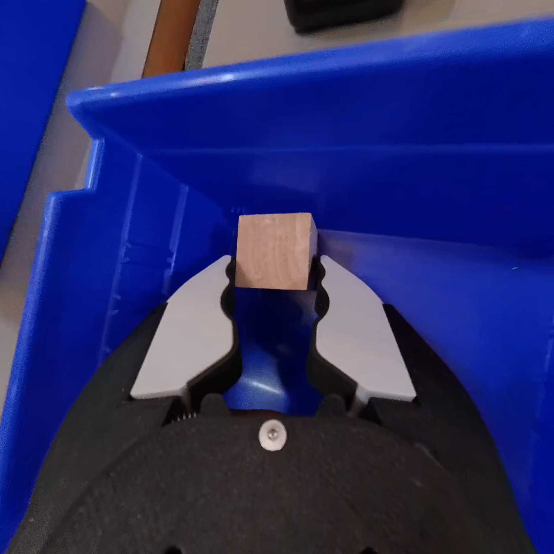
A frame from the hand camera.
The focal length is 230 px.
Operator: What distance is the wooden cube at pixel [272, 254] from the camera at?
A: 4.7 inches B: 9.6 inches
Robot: A
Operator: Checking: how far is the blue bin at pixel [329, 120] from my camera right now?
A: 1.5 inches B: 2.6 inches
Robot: B
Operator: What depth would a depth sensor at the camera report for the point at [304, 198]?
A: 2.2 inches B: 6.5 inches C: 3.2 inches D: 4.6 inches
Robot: D
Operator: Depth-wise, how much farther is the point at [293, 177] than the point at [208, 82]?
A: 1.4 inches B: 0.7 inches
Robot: A
